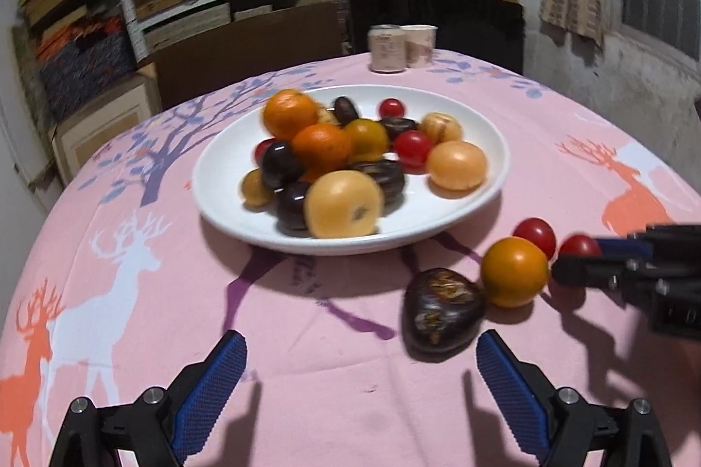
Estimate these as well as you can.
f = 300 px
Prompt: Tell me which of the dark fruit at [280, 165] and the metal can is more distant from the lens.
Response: It would be the metal can.

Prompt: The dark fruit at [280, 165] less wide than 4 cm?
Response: yes

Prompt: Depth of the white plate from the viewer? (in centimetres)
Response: The depth is 21.1 cm.

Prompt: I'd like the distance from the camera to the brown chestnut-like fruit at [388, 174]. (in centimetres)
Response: 18.7 cm from the camera.

